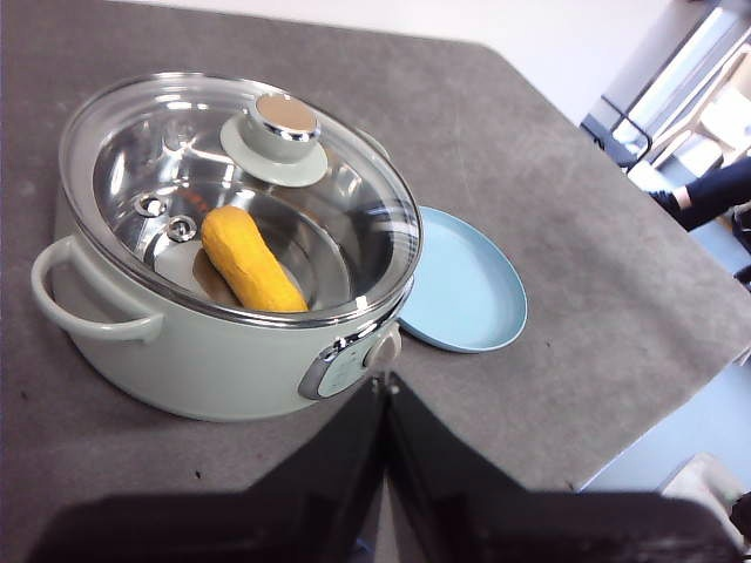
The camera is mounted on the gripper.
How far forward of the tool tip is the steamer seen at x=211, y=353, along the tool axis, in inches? 6.3 inches
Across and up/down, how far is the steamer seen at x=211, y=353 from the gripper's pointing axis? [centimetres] 9.9 centimetres left, 7.5 centimetres down
